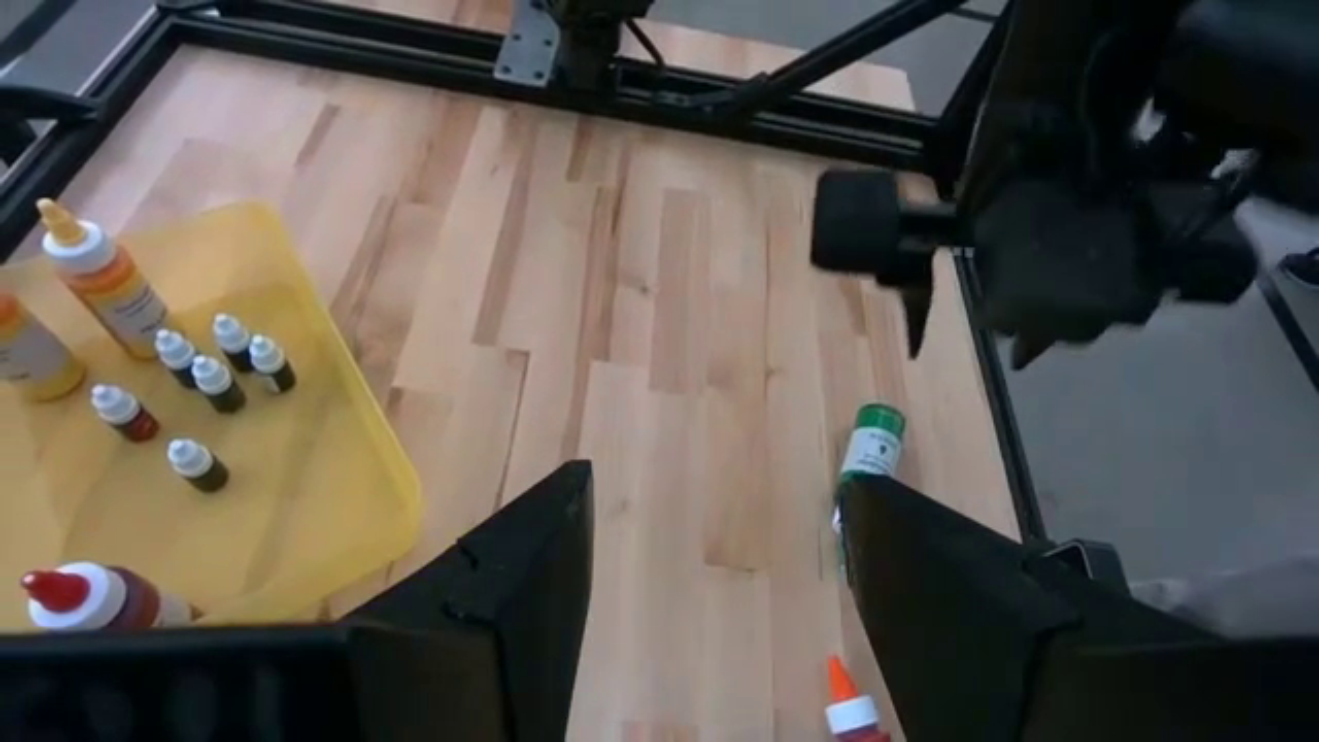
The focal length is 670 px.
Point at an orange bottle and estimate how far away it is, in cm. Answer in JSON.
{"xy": [104, 277], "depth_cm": 37.2}
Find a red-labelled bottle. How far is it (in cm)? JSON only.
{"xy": [89, 596], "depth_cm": 27.3}
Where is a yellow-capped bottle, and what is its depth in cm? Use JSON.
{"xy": [44, 369], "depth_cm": 38.9}
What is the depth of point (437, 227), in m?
0.53
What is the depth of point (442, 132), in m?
0.59
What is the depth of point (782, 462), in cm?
47.3
